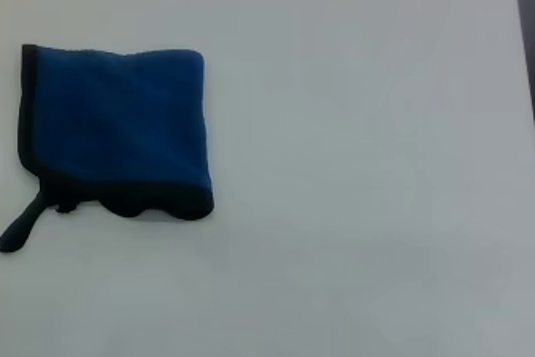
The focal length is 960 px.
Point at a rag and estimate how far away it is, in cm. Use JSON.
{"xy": [123, 127], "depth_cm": 57.3}
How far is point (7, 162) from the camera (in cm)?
57.0
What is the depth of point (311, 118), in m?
0.593
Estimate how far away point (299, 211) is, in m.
0.563
